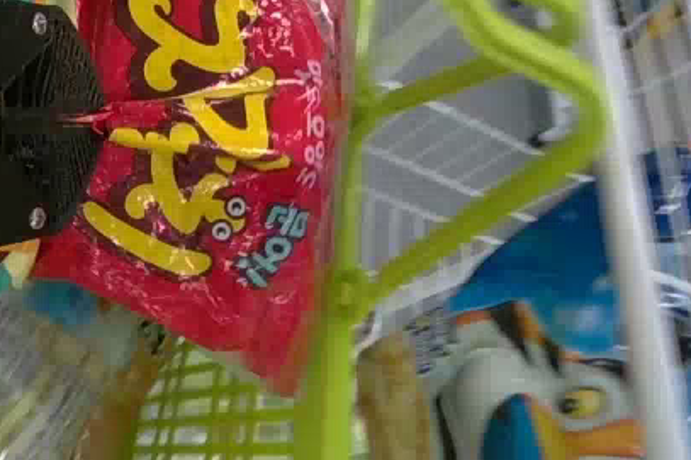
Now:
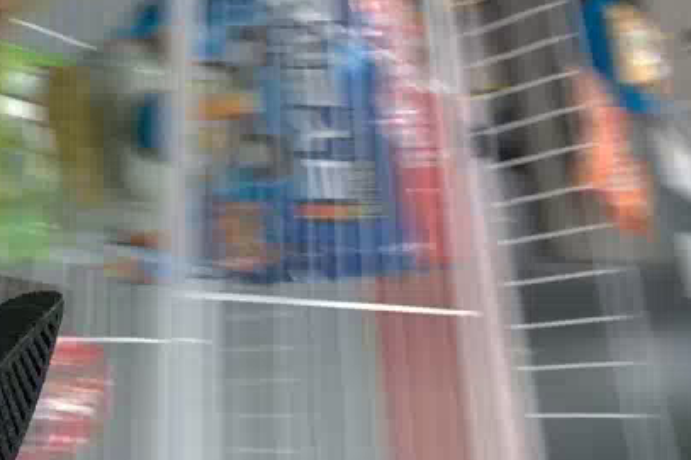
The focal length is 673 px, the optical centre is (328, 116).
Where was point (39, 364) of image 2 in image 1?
on the gripper
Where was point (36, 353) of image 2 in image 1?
on the gripper
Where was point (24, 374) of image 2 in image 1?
on the gripper
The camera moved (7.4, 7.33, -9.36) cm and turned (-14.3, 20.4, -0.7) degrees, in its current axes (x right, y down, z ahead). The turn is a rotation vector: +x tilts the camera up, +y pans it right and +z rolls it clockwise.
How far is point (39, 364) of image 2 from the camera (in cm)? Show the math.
Match in image 1: it moves with the camera, so can't triangulate
Depth: about 14.5 cm
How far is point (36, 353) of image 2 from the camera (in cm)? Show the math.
Match in image 1: it moves with the camera, so can't triangulate
Depth: about 14.4 cm
